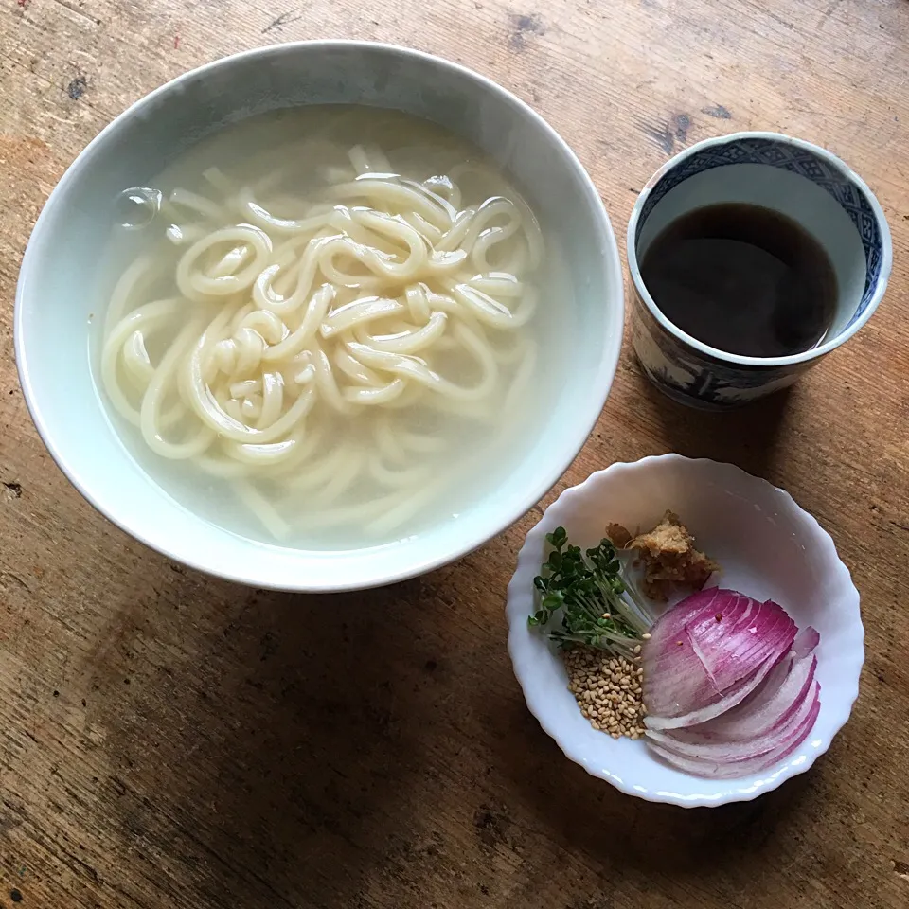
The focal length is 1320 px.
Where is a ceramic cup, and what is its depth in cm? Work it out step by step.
Pixel: (788, 195)
Edge pixels: (665, 392), (828, 151)
Apparent size = sqrt((828 - 665)^2 + (392 - 151)^2) = 291 px
True size ≈ 9.5 cm
Distance = focal length * true size / apparent size = 1320 * 9.5 / 291 = 43.1 cm
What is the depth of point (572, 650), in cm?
44.3
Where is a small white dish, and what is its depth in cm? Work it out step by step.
Pixel: (748, 565)
Edge pixels: (552, 736), (805, 511)
Apparent size = sqrt((805 - 552)^2 + (736 - 511)^2) = 339 px
True size ≈ 11.4 cm
Distance = focal length * true size / apparent size = 1320 * 11.4 / 339 = 44.4 cm
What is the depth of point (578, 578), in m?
0.434
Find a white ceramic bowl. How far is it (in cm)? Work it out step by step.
Pixel: (242, 98)
Edge pixels: (20, 363), (607, 221)
Apparent size = sqrt((607 - 20)^2 + (363 - 221)^2) = 604 px
True size ≈ 18.0 cm
Distance = focal length * true size / apparent size = 1320 * 18.0 / 604 = 39.3 cm
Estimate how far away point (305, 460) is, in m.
0.418
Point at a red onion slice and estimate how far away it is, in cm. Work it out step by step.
Pixel: (753, 761)
Edge pixels: (679, 769), (815, 720)
Apparent size = sqrt((815 - 679)^2 + (769 - 720)^2) = 145 px
True size ≈ 4.7 cm
Distance = focal length * true size / apparent size = 1320 * 4.7 / 145 = 42.8 cm
